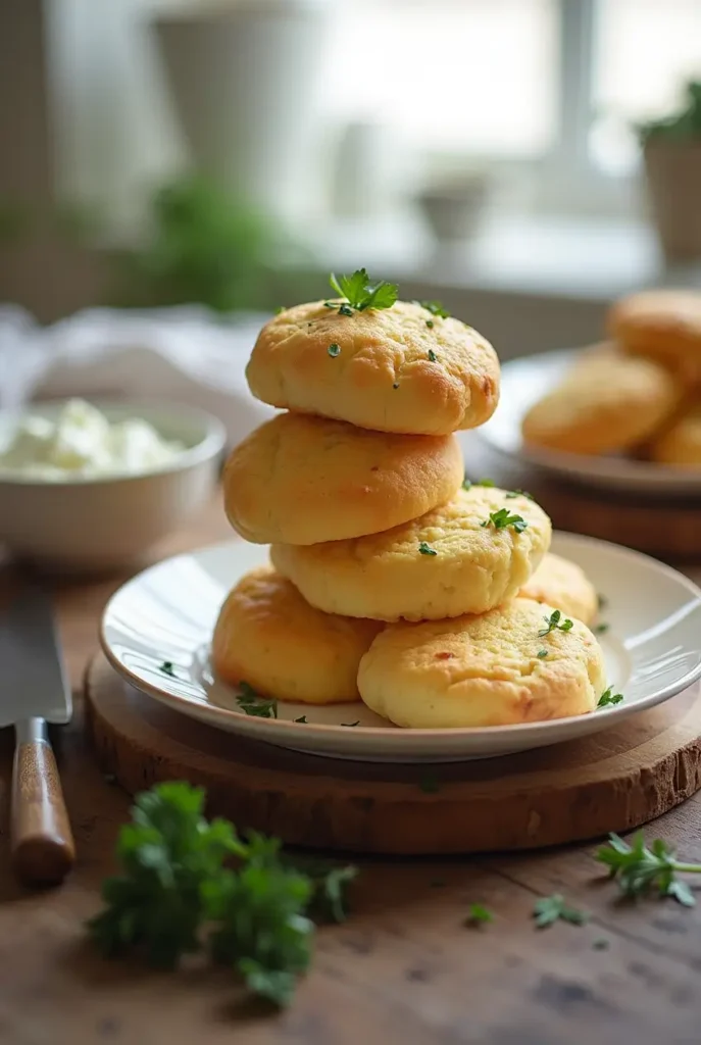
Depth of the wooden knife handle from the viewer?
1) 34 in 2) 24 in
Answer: 2)
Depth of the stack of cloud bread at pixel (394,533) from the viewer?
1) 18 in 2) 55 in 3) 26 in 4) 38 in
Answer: 3)
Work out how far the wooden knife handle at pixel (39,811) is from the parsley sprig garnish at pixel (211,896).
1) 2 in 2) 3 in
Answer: 2)
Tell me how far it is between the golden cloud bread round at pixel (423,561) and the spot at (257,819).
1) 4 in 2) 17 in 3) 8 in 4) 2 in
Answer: 1)
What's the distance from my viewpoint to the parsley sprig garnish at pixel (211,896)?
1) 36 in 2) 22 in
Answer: 2)
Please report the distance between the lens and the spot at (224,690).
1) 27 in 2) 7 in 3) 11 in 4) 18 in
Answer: 1)
